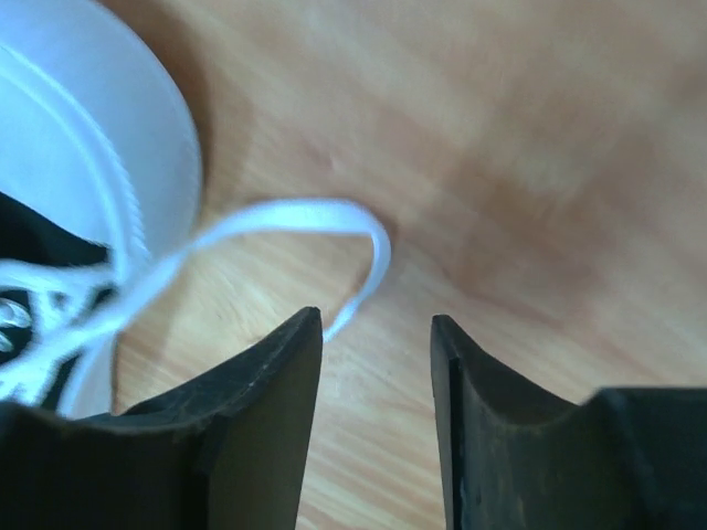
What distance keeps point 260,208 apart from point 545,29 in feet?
0.328

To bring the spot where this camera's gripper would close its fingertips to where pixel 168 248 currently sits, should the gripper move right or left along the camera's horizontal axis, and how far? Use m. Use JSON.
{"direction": "left", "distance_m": 0.066}

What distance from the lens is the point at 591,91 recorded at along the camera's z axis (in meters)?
0.109

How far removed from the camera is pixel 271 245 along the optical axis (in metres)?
0.169

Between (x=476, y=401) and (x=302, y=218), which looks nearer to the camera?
(x=476, y=401)

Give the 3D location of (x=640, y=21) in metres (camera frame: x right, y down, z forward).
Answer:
(0.064, -0.054, 0.099)

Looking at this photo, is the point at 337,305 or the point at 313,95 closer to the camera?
the point at 313,95

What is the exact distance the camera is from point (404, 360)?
0.179 m

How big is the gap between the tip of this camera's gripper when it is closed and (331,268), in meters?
0.027

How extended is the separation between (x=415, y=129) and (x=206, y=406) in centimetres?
8.8

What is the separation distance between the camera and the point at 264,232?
0.166 metres

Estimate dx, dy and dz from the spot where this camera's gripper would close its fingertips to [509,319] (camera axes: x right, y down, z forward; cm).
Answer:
(4.5, 0.1, 0.4)

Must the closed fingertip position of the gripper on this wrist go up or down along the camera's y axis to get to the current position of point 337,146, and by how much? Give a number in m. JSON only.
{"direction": "up", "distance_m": 0.052}

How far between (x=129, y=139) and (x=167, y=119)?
0.039ft

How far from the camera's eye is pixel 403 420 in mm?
198

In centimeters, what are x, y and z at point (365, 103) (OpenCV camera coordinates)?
(0.3, -4.4, 13.0)

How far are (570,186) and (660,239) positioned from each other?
29 mm

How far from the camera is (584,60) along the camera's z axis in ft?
0.349

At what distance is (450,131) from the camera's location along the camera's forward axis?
12.6 cm

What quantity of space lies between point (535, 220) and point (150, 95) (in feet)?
0.353

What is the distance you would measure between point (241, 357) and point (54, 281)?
0.221 ft

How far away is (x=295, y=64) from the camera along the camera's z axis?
0.428 feet

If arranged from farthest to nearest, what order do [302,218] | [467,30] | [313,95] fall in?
[302,218], [313,95], [467,30]

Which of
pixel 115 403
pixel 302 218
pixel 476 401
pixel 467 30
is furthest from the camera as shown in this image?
pixel 115 403

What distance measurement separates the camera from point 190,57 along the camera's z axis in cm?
14.0

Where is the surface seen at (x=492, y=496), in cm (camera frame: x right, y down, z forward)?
(1.9, 3.1, 6.2)

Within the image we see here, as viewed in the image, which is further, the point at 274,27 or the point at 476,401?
the point at 274,27
